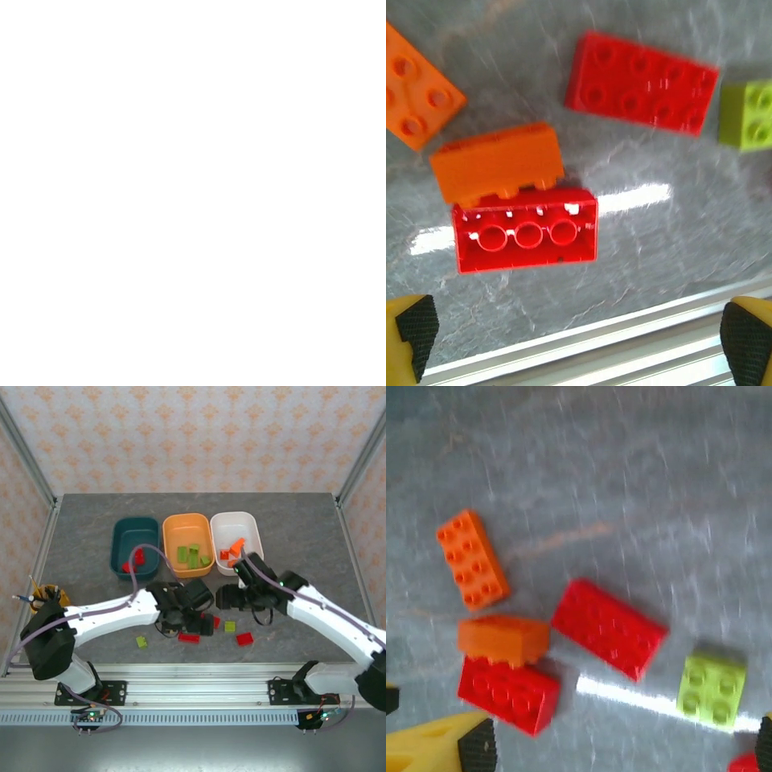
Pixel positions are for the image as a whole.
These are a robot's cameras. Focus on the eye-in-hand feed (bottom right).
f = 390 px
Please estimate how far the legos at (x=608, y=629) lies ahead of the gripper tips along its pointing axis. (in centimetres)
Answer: Roughly 11.7 cm
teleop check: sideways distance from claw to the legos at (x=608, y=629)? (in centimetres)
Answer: Left 0.9 cm
